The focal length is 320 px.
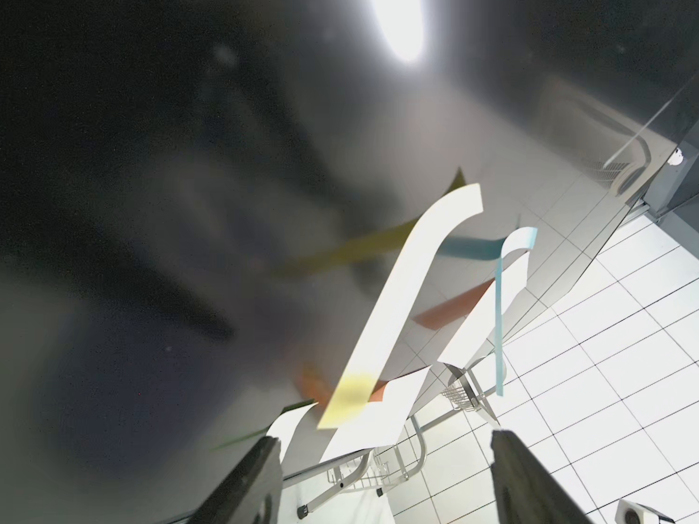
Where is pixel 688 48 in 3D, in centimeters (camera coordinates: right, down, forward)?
(11.2, -6.6, 9.7)

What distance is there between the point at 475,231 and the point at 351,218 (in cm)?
6.0

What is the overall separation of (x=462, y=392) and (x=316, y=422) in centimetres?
38.3

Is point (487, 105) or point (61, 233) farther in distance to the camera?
point (487, 105)

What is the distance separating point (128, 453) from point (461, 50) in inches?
5.05

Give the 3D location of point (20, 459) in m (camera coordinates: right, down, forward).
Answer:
(-0.071, 0.040, 0.074)

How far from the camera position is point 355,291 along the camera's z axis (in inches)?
3.82

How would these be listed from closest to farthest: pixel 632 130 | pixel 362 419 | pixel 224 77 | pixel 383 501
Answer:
pixel 224 77 → pixel 632 130 → pixel 362 419 → pixel 383 501

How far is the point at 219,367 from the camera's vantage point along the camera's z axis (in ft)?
0.29

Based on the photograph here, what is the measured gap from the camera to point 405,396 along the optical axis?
0.25 meters

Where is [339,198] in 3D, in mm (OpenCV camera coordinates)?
(-2, -12, 65)

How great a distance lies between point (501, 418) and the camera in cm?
75.9

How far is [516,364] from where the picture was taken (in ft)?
2.58

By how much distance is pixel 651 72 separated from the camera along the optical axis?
3.76 inches

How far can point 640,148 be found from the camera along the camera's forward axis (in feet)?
0.47

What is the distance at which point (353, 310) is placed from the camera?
0.11m

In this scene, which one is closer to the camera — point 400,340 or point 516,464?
point 516,464

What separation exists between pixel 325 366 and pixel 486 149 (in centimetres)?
9.4

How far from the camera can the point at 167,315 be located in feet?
0.21

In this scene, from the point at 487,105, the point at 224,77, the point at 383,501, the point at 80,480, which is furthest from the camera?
the point at 383,501

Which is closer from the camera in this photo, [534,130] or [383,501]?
[534,130]

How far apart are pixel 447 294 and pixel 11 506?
15.0 cm

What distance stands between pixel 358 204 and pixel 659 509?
0.90 m
